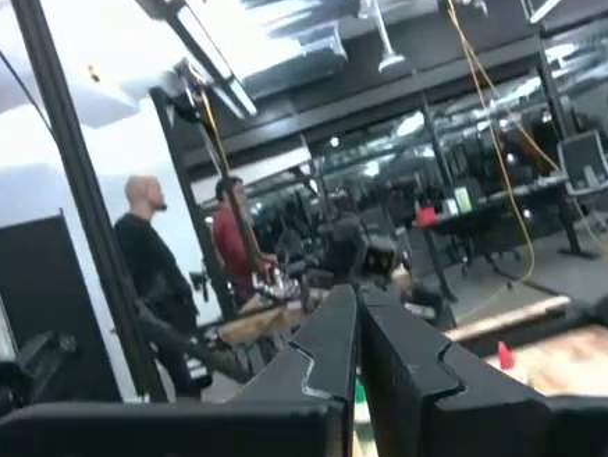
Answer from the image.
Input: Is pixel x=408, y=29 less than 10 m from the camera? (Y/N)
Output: Y.
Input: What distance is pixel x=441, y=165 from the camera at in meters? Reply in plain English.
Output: That's 4.76 m.
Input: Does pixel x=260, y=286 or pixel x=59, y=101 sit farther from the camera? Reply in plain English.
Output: Pixel x=260, y=286 is further.
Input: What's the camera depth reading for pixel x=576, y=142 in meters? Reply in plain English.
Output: About 4.55 m.
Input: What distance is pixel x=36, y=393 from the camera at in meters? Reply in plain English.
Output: 0.81 m.
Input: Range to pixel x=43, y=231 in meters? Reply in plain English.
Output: 2.92 m, roughly.
